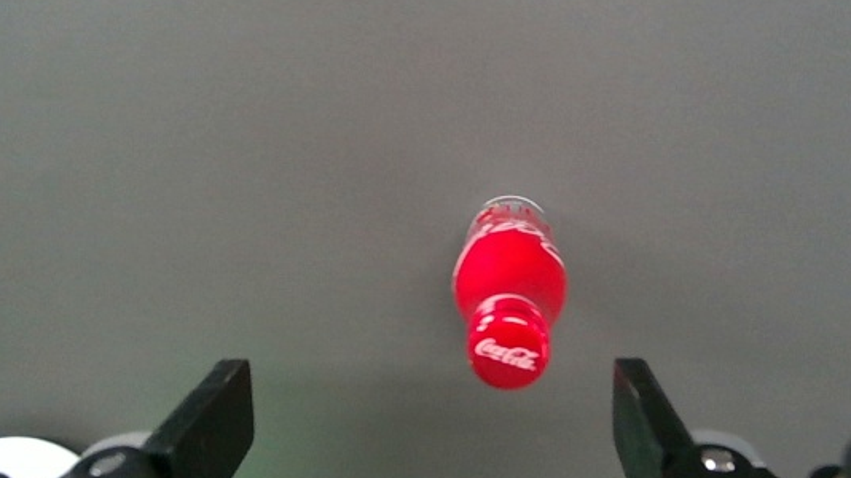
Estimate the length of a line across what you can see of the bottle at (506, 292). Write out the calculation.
Actual size ≈ 4.9 cm
Opposite edges: (454, 292), (564, 292)
Size in the image = 564 − 454 = 110 px
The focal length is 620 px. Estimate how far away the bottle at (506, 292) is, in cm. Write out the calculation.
Depth = focal length × actual size / size in the image = 620 × 4.9 / 110 = 27.6 cm
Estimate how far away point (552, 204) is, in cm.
38.8
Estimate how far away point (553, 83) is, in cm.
38.2
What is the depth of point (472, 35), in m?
0.382
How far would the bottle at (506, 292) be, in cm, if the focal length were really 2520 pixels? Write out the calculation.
Depth = focal length × actual size / size in the image = 2520 × 4.9 / 110 = 112.3 cm
